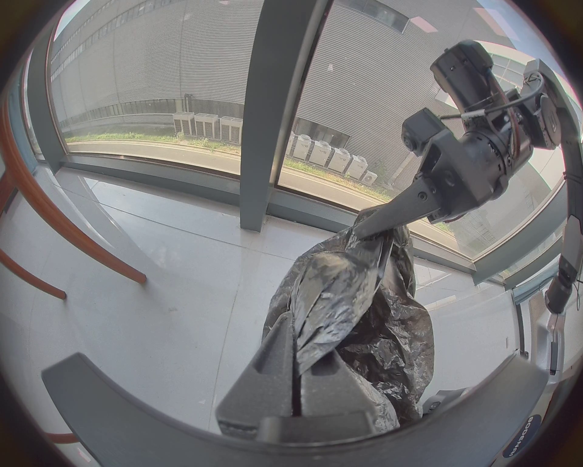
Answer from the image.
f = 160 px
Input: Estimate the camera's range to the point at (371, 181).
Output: 0.444 meters.
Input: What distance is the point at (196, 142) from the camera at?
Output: 0.394 meters.
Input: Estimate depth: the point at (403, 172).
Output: 0.402 meters.
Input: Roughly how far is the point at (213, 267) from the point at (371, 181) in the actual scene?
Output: 0.510 meters.
